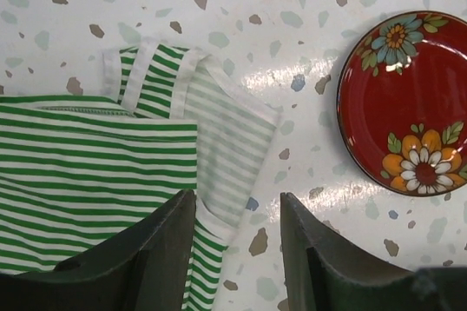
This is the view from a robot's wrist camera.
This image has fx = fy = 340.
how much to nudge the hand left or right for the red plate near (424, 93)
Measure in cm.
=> 16.1 cm right
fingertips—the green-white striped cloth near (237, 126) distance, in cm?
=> Approximately 13.7 cm
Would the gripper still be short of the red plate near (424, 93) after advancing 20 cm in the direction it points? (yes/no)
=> No
